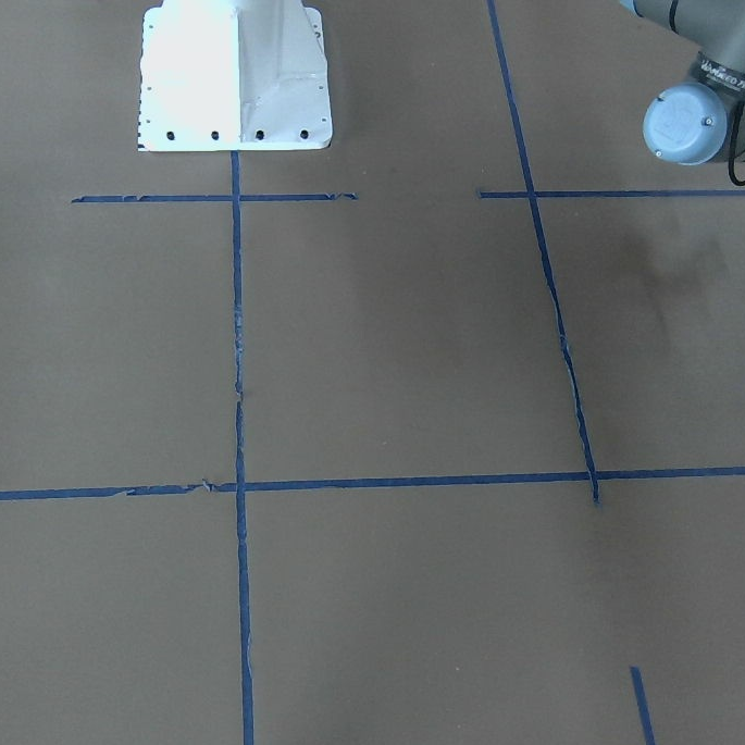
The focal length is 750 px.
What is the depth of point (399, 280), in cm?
95.9
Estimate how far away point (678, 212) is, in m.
1.021
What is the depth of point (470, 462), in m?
0.857
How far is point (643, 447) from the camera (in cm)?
88.0
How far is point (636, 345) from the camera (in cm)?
93.0
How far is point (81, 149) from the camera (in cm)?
101.8
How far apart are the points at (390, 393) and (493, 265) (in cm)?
23.4
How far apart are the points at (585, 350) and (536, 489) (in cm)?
20.0
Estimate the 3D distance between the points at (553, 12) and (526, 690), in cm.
100.4
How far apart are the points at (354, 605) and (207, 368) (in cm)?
32.0
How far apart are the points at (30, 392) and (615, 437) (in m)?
0.686
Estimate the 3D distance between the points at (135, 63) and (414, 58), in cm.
41.1
